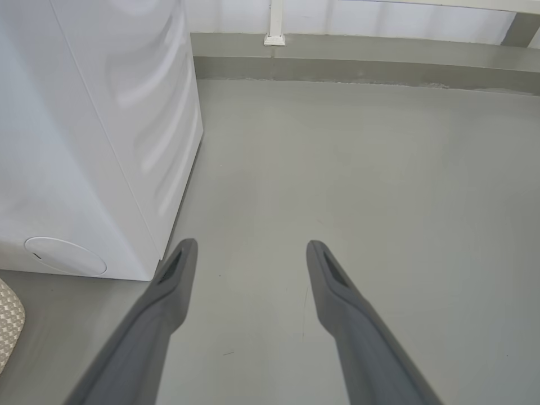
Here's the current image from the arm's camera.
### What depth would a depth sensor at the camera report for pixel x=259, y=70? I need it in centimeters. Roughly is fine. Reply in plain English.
Close to 83cm.

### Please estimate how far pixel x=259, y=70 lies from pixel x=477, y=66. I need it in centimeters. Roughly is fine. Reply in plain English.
Around 64cm, point to point.

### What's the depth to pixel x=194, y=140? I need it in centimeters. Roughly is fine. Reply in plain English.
The camera is 57cm from pixel x=194, y=140.

